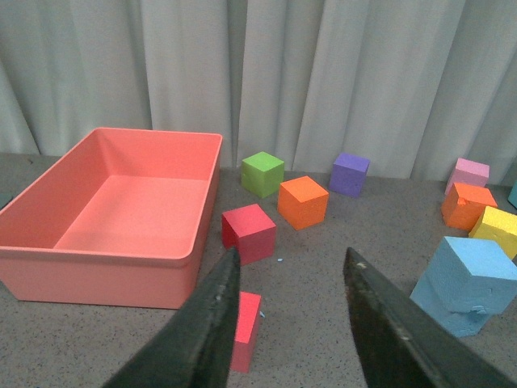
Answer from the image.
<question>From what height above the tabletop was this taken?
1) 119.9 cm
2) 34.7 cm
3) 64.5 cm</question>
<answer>2</answer>
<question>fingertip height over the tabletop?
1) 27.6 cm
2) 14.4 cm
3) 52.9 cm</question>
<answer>1</answer>
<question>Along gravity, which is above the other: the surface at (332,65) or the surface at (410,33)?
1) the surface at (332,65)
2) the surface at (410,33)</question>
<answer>2</answer>
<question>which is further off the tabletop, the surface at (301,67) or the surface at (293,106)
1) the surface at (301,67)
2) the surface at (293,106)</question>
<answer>1</answer>
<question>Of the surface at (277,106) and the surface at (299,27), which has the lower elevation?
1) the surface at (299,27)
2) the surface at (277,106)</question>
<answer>2</answer>
